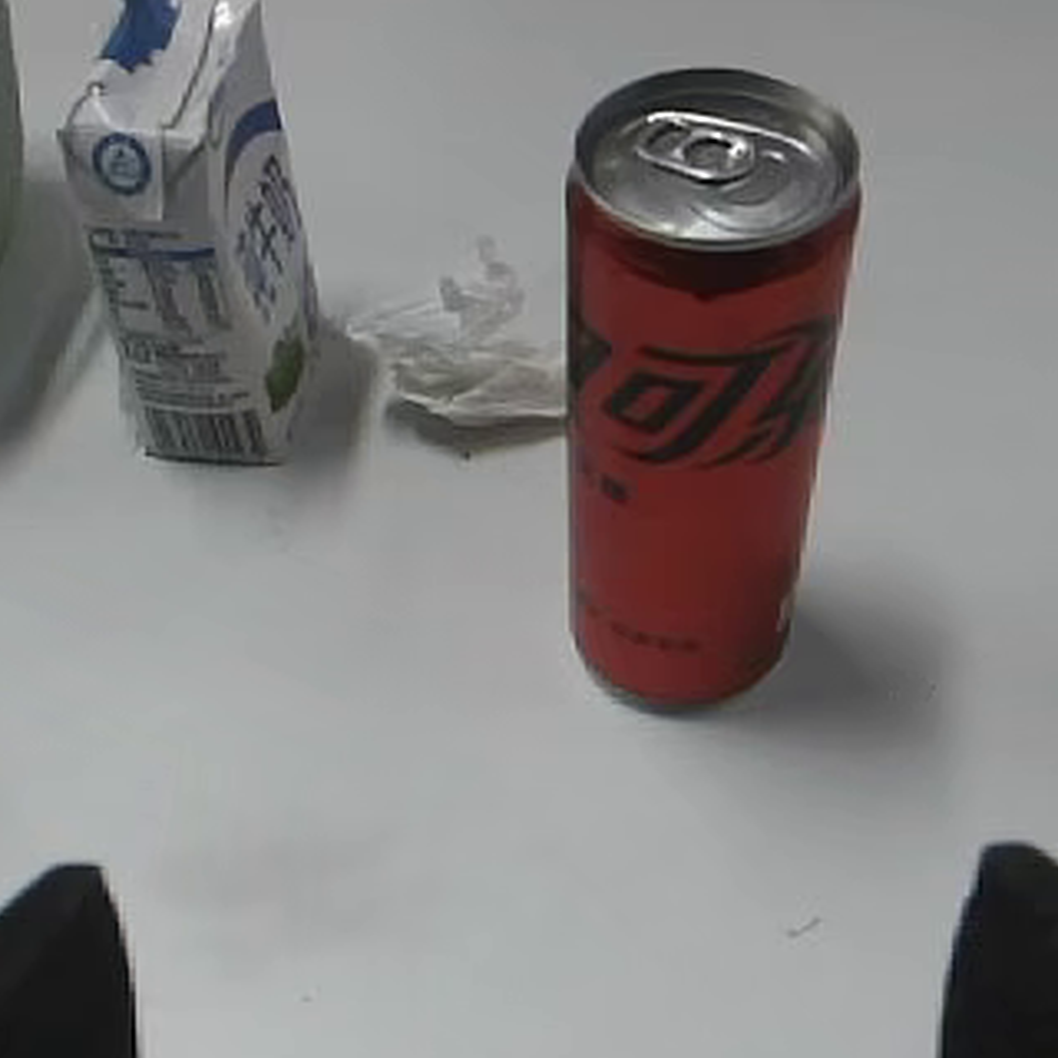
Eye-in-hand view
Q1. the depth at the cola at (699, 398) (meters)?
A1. Approximately 0.318 meters.

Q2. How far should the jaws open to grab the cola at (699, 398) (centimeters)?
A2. 5.4 centimeters wide.

